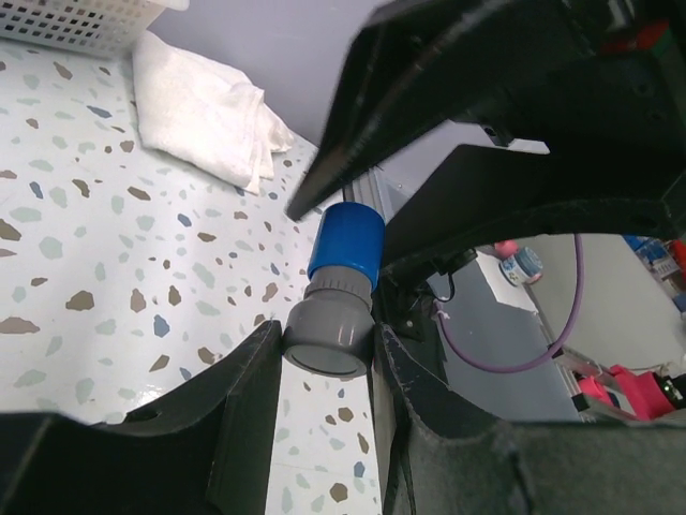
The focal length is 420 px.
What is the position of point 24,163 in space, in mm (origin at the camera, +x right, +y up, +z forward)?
(-254, 76, 322)

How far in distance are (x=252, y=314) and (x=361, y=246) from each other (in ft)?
0.845

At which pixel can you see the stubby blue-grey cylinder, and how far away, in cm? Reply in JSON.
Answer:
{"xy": [342, 290], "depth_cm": 14.6}

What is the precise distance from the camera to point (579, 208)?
134 mm

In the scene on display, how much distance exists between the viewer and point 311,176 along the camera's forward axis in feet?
0.553

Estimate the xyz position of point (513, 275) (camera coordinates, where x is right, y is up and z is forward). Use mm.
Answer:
(364, -32, 924)

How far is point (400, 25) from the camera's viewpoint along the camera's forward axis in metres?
0.142

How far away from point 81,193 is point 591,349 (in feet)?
8.202

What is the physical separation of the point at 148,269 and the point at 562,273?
7.642 ft

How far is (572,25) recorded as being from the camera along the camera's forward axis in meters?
0.087

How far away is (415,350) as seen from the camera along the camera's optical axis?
1.730 feet

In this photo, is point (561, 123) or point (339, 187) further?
point (339, 187)

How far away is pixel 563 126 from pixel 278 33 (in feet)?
1.947

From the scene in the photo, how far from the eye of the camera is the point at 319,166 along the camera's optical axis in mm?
166

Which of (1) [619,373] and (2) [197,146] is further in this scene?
(1) [619,373]

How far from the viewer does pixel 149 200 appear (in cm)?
38.7

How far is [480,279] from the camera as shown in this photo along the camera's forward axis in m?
0.831

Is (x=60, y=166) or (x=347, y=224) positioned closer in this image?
(x=347, y=224)
